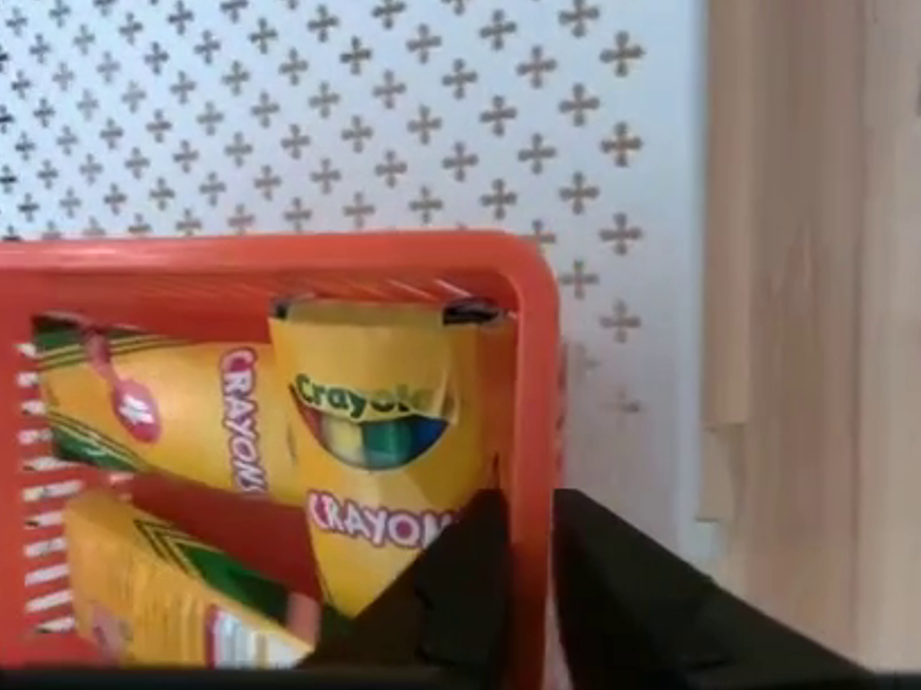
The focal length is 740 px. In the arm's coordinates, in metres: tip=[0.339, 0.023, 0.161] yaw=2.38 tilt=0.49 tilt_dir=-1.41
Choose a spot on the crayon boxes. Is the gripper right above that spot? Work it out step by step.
Crayon boxes: pixel (381, 444)
Spot straight below the gripper: (585, 480)
Error right in the picture ~ -0.020 m
Error up in the picture ~ 0.011 m
Picture right, in the arm's axes = (cos(yaw), sin(yaw)) = (cos(2.38), sin(2.38)) = (-0.724, 0.690)
Picture up, in the arm's axes = (-sin(yaw), cos(yaw)) = (-0.690, -0.724)
Move = error right * picture right + error up * picture up = -0.020 * (-0.724, 0.690) + 0.011 * (-0.690, -0.724) = (0.007, -0.022) m
Target = tip + move = (0.339, 0.023) + (0.007, -0.022) = (0.346, 0.001) m
Length of the move = sqrt(0.007**2 + (-0.022)**2) = 0.023 m
Lined up (within 0.02 m)? 0.023 >= 0.02, so no
